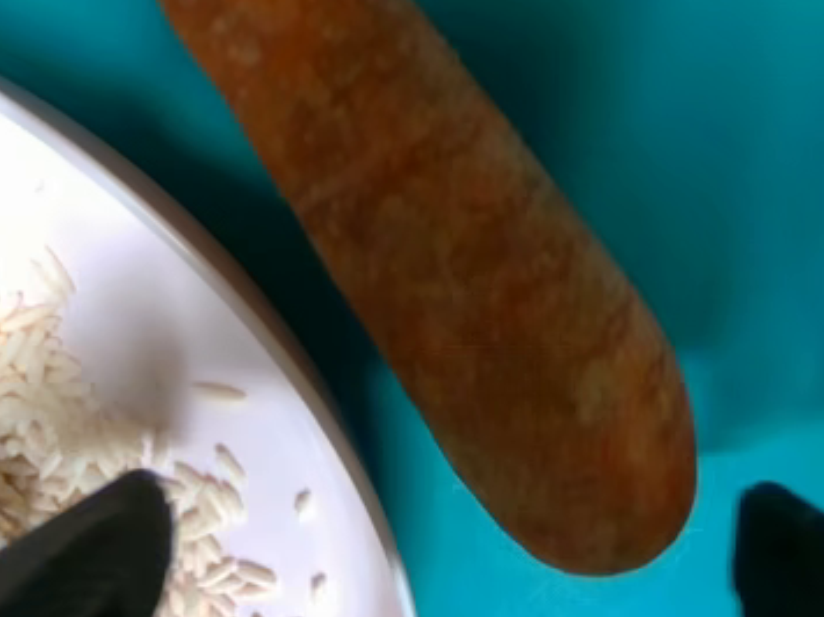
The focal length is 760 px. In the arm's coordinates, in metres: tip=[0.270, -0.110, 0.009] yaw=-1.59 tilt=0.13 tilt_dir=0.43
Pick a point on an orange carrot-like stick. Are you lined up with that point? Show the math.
Orange carrot-like stick: pixel (511, 325)
Where the gripper would land: (454, 441)
Gap right in the picture ≈ 0.006 m
Gap up in the picture ≈ 0.032 m
Picture right, in the arm's axes = (cos(yaw), sin(yaw)) = (cos(-1.59), sin(-1.59)) = (-0.019, -1.000)
Picture up, in the arm's axes = (-sin(yaw), cos(yaw)) = (1.000, -0.019)
Move = gap right × picture right + gap up × picture up = 0.006 × (-0.019, -1.000) + 0.032 × (1.000, -0.019) = (0.032, -0.007) m
Goal = tip + move = (0.270, -0.110) + (0.032, -0.007) = (0.302, -0.117) m
Length of the move = √(0.032² + (-0.007)²) = 0.033 m
Lined up (within 0.02 m)? 0.033 ≥ 0.02, so no
